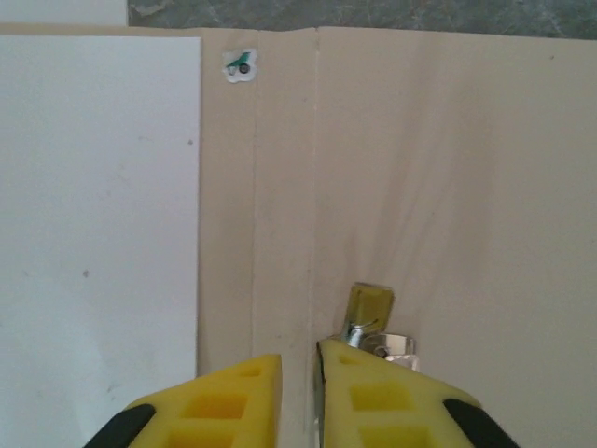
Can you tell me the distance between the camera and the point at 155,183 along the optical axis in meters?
0.142

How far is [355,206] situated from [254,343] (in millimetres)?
66

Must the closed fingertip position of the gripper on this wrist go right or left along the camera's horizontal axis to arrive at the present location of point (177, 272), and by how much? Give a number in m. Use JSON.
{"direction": "left", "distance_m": 0.046}

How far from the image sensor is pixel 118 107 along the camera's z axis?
0.140m

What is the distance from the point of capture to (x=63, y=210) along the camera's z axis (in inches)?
5.57

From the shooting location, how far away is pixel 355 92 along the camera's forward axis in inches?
5.57

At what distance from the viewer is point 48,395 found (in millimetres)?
134

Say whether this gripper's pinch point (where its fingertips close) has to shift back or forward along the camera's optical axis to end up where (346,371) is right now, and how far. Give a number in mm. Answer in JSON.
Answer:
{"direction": "back", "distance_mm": 19}

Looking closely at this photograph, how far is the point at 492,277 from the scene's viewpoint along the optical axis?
0.144m

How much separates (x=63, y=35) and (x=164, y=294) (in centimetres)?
10.1

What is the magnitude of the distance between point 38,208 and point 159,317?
0.204ft

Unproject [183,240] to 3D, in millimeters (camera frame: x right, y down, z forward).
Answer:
(-43, 6, 142)

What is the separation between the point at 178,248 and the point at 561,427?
0.166m

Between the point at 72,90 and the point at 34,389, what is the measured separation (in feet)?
0.367

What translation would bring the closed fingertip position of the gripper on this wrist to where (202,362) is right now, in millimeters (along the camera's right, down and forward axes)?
(-37, 19, 48)

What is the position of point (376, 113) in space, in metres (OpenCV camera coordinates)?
(0.032, -0.043, 0.142)

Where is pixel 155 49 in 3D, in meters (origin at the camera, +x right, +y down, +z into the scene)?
(-0.051, -0.065, 0.134)

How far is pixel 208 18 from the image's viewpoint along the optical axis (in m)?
0.129

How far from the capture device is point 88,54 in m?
0.134

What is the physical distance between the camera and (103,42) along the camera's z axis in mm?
133

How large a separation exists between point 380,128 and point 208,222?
0.249 ft

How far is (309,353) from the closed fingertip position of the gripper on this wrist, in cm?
5.0
